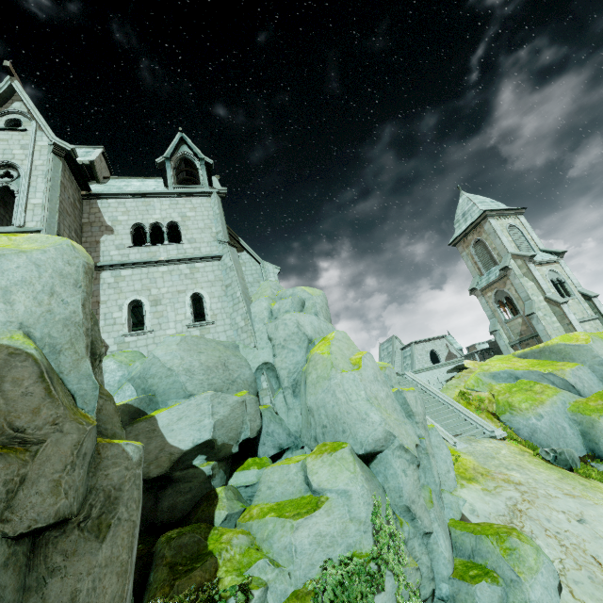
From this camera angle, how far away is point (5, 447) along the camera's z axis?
3561 mm

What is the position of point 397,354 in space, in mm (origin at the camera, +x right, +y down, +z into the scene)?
(15403, 8574, 48562)

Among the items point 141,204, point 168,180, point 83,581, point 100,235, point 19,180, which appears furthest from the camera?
point 168,180

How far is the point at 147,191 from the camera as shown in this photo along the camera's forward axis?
19.2 meters

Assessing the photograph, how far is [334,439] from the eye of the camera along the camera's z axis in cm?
1055

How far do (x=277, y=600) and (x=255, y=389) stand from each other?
27.0 feet

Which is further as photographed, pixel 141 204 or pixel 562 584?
pixel 141 204

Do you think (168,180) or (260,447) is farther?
(168,180)

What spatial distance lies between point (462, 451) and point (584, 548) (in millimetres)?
5179

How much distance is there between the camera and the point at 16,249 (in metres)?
5.07

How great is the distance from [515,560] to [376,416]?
18.2 ft

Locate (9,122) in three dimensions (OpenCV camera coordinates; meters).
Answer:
(-15.37, -9.46, 15.89)

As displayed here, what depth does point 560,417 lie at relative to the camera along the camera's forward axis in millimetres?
16438

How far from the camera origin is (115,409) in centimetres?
613

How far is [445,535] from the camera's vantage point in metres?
9.88

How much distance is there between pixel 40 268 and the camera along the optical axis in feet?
16.6

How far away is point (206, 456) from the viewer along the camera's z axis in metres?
10.5

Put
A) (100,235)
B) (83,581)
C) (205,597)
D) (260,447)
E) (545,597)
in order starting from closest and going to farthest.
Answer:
(83,581) < (205,597) < (545,597) < (260,447) < (100,235)

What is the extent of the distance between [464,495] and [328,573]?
745 centimetres

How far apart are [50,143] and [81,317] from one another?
15.7m

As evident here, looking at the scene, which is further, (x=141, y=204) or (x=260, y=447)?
(x=141, y=204)

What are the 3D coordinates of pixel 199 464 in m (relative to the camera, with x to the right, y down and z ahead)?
(-3.49, 5.55, 10.30)

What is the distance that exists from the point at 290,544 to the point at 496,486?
9.30 m
